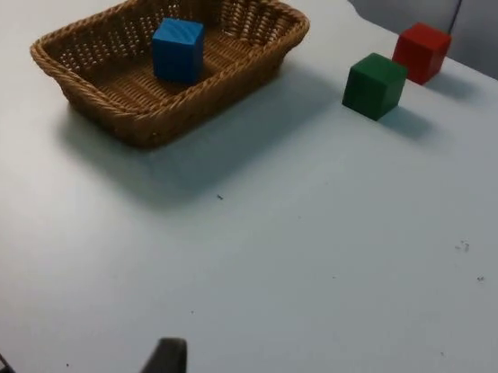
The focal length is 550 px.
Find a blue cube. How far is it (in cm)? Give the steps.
Location: (176, 50)
Opposite edges: (175, 82), (178, 19)
Apparent size = sqrt((178 - 175)^2 + (82 - 19)^2) = 63 px
True size ≈ 7.3 cm
Distance from the camera = focal length * true size / apparent size = 550 * 7.3 / 63 = 63.7 cm
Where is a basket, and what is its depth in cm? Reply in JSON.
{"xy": [137, 127], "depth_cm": 54.2}
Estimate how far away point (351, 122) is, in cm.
64.9
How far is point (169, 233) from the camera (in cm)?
51.9
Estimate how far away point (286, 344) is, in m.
0.443
